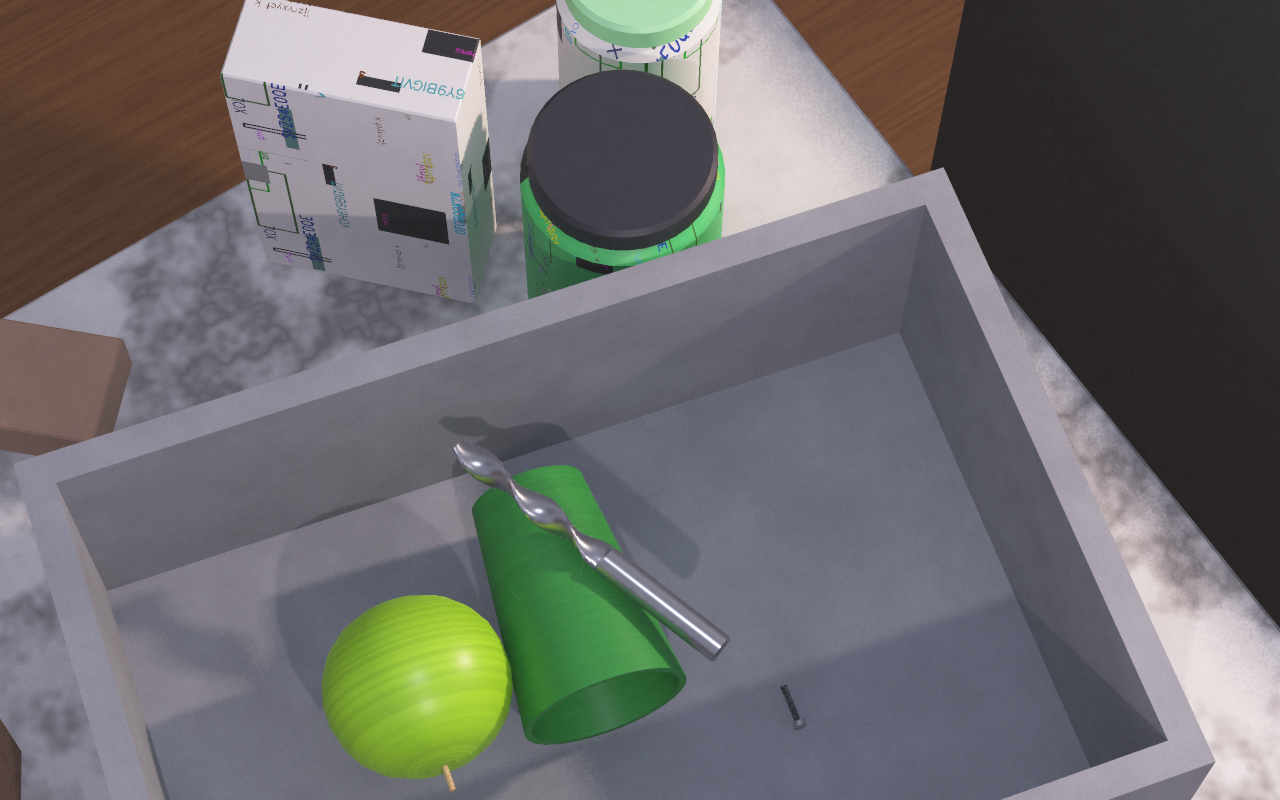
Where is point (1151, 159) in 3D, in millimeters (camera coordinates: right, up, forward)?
(270, 127, 1503)

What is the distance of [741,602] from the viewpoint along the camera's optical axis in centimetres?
117.9

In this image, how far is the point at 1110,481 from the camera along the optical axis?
3.954 feet

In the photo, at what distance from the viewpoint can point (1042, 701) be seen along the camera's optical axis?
3.812 ft

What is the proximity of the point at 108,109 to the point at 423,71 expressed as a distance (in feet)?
4.02

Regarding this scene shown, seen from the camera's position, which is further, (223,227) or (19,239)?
(19,239)

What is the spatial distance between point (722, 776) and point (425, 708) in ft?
0.45

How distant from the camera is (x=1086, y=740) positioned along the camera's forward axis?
1.14 metres

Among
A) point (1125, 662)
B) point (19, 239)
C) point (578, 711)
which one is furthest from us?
point (19, 239)

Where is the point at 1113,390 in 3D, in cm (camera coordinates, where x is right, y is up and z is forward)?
(28.5, 0.6, 171.4)

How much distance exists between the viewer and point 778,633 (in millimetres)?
1173

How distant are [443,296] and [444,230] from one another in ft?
0.21

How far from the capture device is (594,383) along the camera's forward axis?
1.17 metres

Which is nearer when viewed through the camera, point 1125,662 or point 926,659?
point 1125,662

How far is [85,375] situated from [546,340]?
8.37 inches

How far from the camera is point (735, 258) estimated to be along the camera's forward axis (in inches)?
43.82

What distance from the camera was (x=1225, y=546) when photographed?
5.552 feet

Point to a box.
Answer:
(363, 146)
